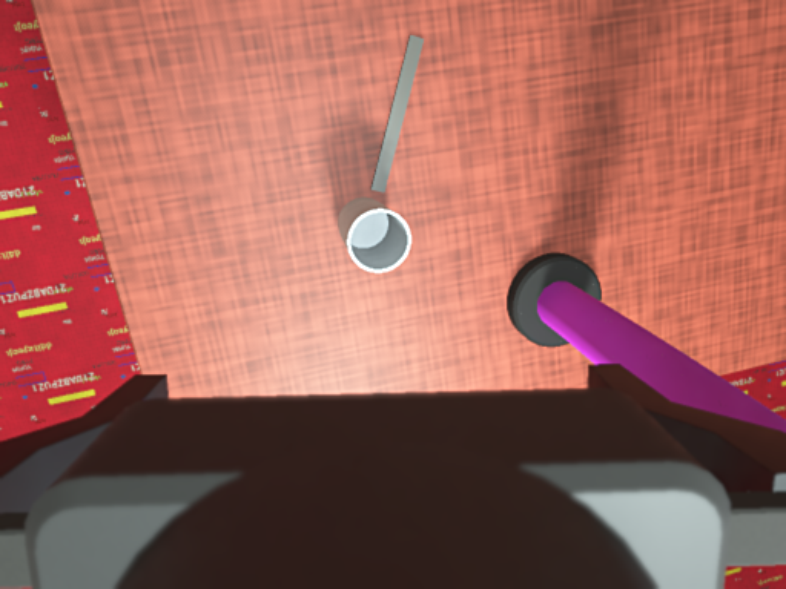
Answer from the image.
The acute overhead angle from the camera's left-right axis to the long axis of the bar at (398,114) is 75 degrees.
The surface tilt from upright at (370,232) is 90 degrees.
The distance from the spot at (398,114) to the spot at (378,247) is 0.113 m.
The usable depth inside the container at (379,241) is 0.069 m.
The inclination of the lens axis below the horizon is 69 degrees.
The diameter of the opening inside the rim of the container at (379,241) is 0.046 m.
